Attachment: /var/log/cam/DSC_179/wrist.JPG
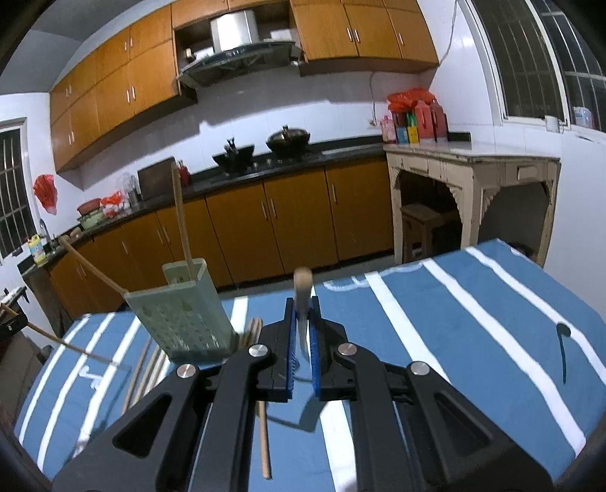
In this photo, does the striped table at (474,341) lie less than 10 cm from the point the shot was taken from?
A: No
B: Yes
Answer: A: No
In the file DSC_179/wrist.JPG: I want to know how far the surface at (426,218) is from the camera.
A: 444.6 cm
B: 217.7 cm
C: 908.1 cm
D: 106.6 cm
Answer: D: 106.6 cm
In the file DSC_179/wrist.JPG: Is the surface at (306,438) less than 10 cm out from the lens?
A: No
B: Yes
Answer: A: No
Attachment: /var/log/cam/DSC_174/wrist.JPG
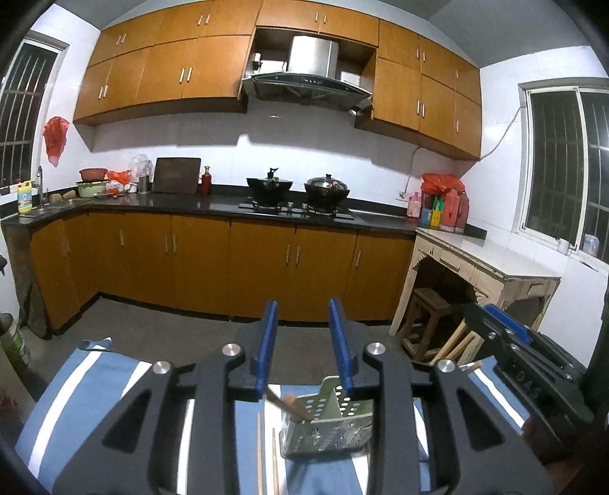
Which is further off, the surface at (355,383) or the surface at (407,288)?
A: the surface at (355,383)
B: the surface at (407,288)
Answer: B: the surface at (407,288)
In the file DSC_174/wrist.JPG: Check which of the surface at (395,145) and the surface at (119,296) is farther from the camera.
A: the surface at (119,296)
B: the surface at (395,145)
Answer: B: the surface at (395,145)
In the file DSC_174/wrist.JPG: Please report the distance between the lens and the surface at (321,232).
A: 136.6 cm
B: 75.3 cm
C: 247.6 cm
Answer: A: 136.6 cm
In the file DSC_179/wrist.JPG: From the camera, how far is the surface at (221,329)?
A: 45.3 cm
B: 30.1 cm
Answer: B: 30.1 cm
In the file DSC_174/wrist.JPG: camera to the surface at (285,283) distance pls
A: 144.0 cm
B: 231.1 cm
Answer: A: 144.0 cm
